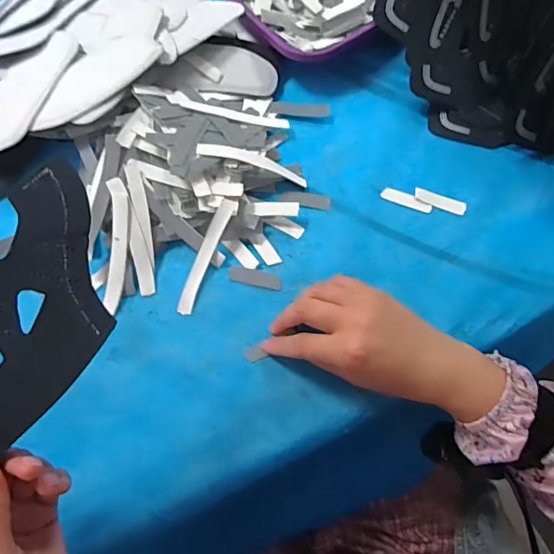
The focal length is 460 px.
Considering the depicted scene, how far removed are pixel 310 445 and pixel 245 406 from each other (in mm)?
58

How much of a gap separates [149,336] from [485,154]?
354mm

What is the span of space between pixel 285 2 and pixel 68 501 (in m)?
0.518

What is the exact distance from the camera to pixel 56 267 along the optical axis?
0.828ft

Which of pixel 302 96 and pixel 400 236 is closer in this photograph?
pixel 400 236

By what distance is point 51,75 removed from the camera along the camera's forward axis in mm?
434

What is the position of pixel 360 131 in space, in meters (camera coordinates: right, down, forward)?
(0.083, -0.145, 0.453)

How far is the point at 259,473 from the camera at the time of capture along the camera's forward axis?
1.099ft

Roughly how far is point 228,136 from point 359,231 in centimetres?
14.9

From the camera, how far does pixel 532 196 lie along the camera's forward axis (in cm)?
41.4

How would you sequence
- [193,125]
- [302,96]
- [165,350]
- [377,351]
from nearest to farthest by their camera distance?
[377,351] → [165,350] → [193,125] → [302,96]

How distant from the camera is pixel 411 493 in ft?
1.376

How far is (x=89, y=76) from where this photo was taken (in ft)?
1.419

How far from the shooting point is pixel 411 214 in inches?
16.44

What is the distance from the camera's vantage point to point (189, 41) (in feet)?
1.478

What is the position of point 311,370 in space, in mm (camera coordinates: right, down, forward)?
(28, 74, 362)

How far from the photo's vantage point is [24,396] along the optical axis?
24.8 centimetres

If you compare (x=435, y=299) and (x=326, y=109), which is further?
(x=326, y=109)

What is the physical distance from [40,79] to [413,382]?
1.407 feet

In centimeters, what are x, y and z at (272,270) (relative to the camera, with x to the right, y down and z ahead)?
(-0.4, -0.6, 40.2)

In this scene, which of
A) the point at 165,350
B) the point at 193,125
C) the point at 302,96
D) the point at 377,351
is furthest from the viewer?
the point at 302,96

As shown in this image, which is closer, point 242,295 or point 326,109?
point 242,295

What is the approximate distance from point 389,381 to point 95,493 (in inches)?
9.00
